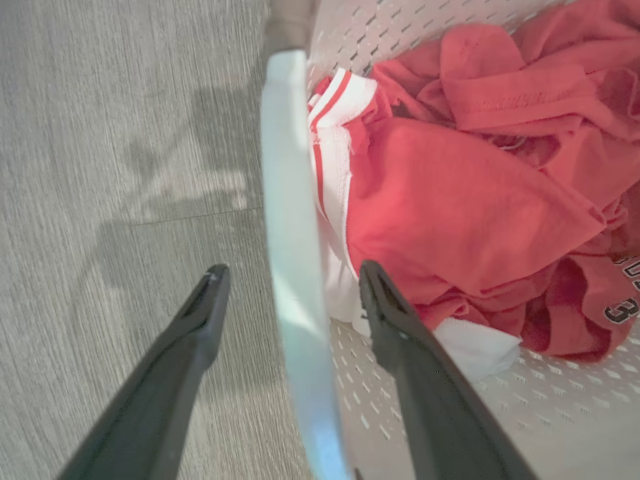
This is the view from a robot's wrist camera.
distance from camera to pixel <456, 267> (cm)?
17.5
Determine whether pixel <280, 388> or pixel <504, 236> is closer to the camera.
pixel <504, 236>
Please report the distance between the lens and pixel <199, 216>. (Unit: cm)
23.0
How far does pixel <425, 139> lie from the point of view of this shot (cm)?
16.4
